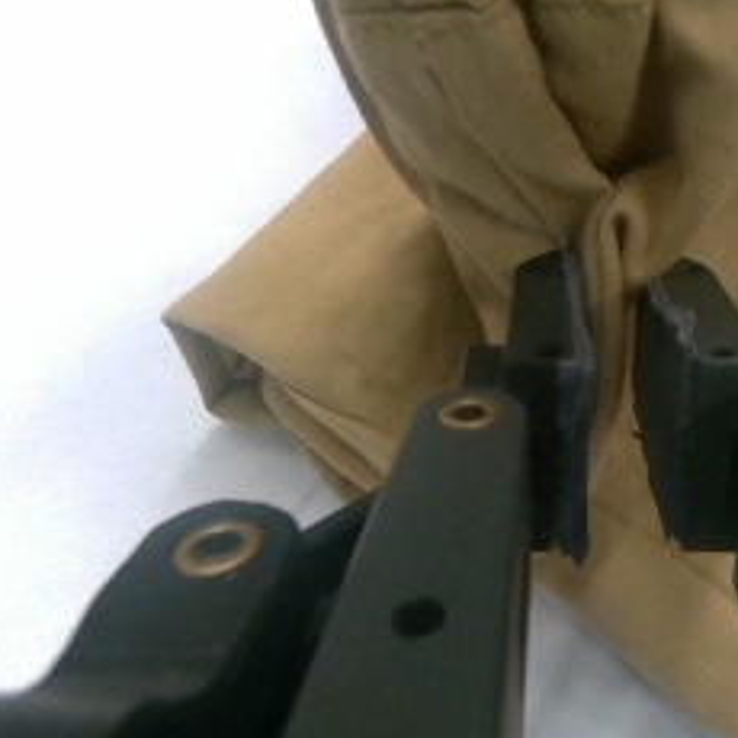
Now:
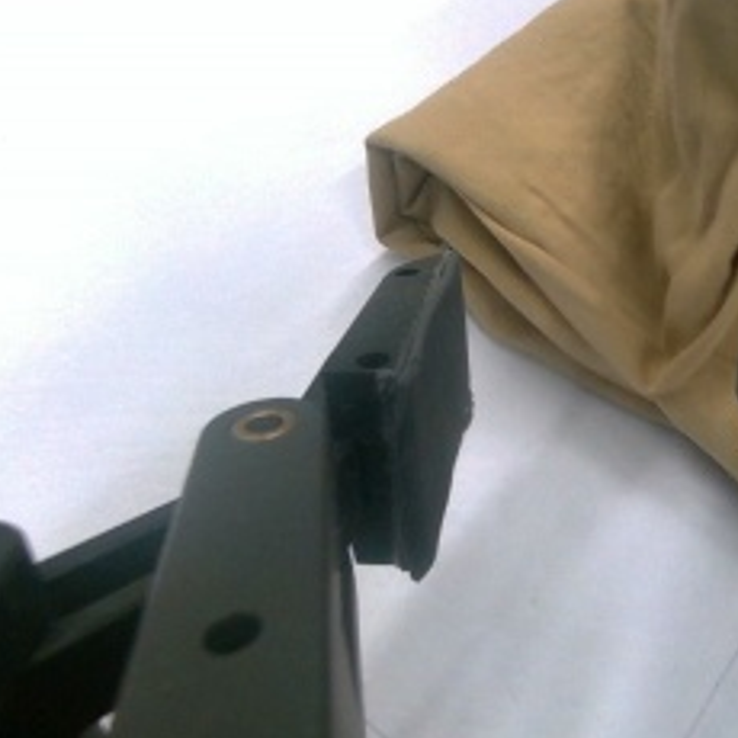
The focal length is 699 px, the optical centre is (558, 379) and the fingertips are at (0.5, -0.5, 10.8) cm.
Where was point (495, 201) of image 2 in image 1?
[306, 378]
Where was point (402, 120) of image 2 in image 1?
[196, 294]
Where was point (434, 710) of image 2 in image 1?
out of view
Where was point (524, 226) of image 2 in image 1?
[344, 402]
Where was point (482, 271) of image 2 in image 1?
[315, 449]
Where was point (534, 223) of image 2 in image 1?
[354, 397]
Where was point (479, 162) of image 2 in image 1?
[285, 333]
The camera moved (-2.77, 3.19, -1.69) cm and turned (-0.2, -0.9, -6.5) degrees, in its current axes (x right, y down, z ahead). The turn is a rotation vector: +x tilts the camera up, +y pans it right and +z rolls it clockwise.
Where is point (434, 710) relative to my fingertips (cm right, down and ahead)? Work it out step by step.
Same point in image 1: out of view, so can't triangulate
Depth ≈ 12.7 cm
Right of the camera = (x − centre x) × depth / focal length = (434 − 558) × 12.7 / 699 = -2.3 cm
Down from the camera = (y − centre y) × depth / focal length = (710 − 379) × 12.7 / 699 = 6.0 cm
Offset = (right, down, depth) − fingertips = (-2.3, 6.0, 12.7) − (0.5, -0.5, 10.8) = (-2.8, 6.5, 1.9) cm
Would closing now pinch that exact spot? no
